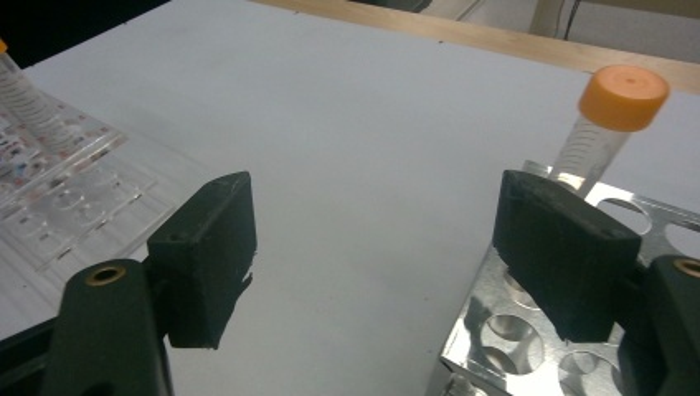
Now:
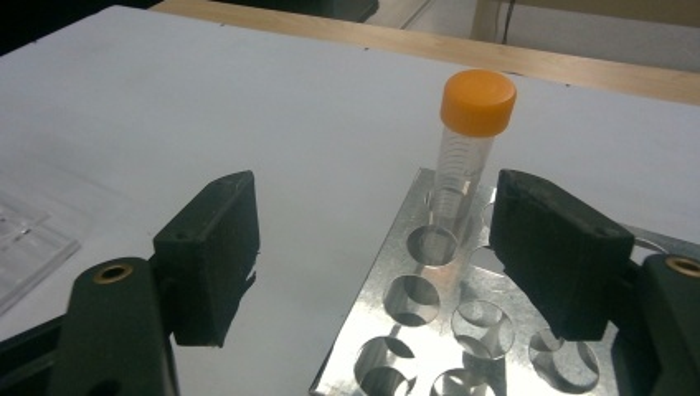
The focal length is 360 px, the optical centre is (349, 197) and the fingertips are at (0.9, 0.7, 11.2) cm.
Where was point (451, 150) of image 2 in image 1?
[575, 144]
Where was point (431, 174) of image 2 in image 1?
[540, 167]
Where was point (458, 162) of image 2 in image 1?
[579, 157]
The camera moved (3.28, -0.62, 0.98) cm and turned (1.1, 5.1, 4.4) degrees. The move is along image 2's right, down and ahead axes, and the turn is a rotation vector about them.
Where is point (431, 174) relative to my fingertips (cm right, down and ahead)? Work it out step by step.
Same point in image 1: (540, 167)
Lens distortion: small
With the camera's turn undone = (540, 167) rotated by (-1.1, -5.1, -4.4) degrees = (498, 162)
Parallax in x = 498 - 431 = 67 px
Pixels from centre = 498 - 349 = 149 px
Depth = (focal length × move right - pixels from centre × move ahead) / parallax = (360 × 3.28 - 149 × 0.98) / 67 = (1180.8 - 146.02) / 67 = 1034.78 / 67 = 15.4 cm
Right of the camera = (x - centre x) × depth / focal length = (431 - 349) × 15.4 / 360 = 3.5 cm
Down from the camera = (y - centre y) × depth / focal length = (174 - 197) × 15.4 / 360 = -1.0 cm
From the fingertips = (right, down, depth) - fingertips = (3.5, -1.0, 15.4) - (0.9, 0.7, 11.2) = (2.6, -1.7, 4.2) cm
Between the fingers? no
